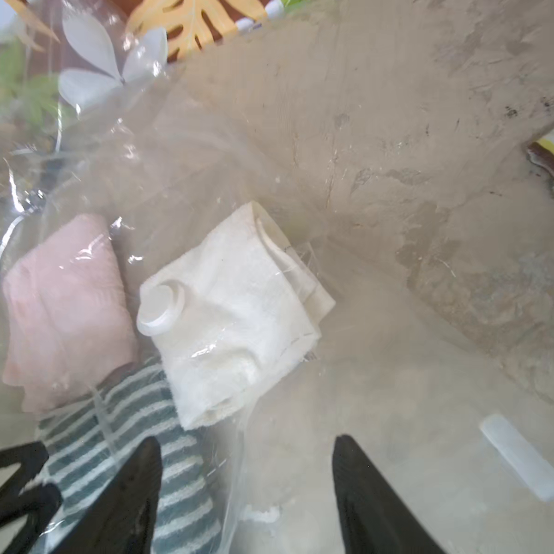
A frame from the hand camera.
How far does the white fluffy towel at (236, 304) lie from the point of view of this shot? Report lengths in cm. A rough figure will do. Reply in plain English.
27 cm, roughly.
I need to line up with the white fluffy towel at (236, 304). How far sideways? Report lengths in cm. A rough figure will do. Reply in plain English.
Something like 1 cm to the left.
